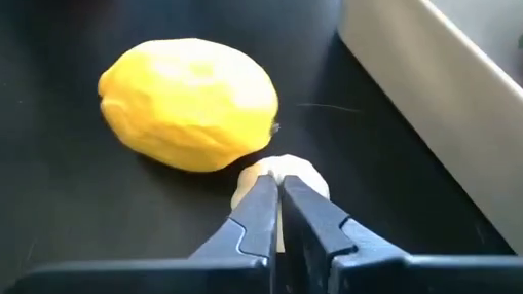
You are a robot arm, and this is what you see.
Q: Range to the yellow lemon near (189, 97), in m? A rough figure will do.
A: ~0.11 m.
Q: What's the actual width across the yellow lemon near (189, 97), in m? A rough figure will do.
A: ~0.05 m.
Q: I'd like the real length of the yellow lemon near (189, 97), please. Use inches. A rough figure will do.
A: ~3 in.
